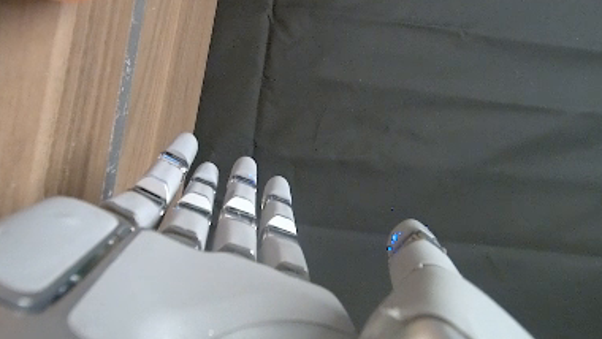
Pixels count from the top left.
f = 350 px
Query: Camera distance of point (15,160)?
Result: 5.5 in
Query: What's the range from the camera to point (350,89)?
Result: 21.2 in
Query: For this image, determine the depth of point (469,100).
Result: 22.2 in
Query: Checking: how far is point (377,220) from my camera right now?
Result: 21.8 in
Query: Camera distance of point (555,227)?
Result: 23.4 in
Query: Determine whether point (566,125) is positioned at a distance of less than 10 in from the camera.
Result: No
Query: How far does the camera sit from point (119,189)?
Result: 10.4 in
